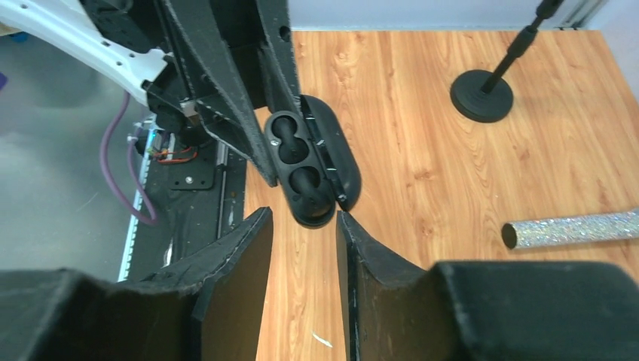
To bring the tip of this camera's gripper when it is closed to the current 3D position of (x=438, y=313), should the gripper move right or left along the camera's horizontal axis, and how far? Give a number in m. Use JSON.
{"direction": "right", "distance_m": 0.020}

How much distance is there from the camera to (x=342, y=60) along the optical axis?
0.614m

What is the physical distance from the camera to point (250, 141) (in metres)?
0.181

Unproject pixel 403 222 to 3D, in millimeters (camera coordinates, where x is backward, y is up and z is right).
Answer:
(-488, -66, 132)

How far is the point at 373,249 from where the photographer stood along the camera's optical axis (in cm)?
9.5

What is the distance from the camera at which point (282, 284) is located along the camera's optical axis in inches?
17.65

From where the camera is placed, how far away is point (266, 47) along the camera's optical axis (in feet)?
0.632

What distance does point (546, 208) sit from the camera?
0.501 metres

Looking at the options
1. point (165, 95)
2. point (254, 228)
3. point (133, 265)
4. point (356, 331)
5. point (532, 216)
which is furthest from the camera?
point (532, 216)

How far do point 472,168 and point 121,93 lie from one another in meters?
0.618

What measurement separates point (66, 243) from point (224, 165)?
0.817ft

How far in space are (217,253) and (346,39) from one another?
0.626 metres

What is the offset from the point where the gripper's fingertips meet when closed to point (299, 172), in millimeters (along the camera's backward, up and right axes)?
(-17, 21, -3)

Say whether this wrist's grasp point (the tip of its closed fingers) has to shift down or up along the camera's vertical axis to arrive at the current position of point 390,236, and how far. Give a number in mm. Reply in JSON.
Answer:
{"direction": "down", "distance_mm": 68}

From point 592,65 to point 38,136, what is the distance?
101.4 cm

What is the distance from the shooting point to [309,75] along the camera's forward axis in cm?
59.8

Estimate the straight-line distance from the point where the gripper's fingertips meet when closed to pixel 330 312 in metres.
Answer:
0.330

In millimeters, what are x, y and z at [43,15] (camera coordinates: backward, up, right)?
(-364, 186, -310)

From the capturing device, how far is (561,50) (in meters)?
0.637

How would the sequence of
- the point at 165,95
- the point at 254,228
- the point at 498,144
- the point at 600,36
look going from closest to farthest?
the point at 254,228, the point at 165,95, the point at 498,144, the point at 600,36

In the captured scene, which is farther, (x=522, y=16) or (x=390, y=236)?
(x=522, y=16)

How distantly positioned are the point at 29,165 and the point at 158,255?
0.903 ft

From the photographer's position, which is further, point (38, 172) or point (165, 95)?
point (38, 172)

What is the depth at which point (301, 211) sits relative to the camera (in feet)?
0.536

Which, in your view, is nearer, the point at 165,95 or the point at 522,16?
the point at 165,95

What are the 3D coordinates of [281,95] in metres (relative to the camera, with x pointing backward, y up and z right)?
(-0.195, 0.051, -0.021)

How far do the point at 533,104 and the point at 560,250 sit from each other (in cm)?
26.6
